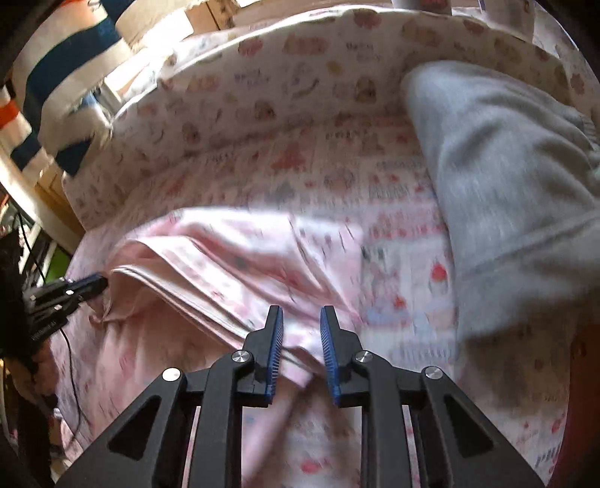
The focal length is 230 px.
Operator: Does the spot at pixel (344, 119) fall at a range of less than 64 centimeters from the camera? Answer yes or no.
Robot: Yes
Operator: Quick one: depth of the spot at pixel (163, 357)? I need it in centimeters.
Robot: 14.5 centimeters
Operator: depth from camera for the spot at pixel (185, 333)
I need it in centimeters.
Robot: 15.2 centimeters
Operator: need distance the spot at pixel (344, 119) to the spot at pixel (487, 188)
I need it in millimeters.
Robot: 222 millimeters
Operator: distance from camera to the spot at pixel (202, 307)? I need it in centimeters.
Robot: 12.7 centimeters
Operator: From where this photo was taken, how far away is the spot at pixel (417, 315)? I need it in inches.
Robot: 4.9 inches
